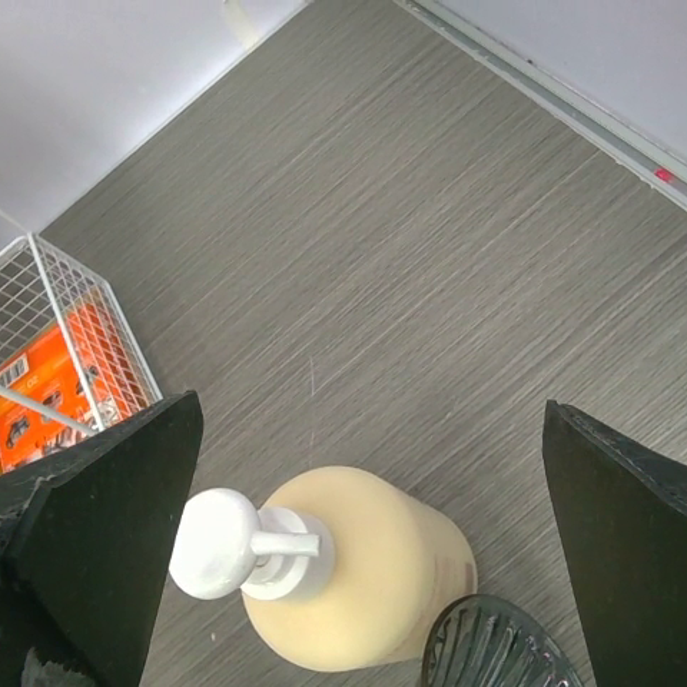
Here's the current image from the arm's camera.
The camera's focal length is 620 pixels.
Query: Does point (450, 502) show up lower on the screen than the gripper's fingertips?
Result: yes
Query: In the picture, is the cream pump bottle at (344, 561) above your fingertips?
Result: no
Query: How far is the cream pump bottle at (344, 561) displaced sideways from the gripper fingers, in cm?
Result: left 0.9 cm
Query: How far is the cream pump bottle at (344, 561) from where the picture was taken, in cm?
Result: 21.8 cm
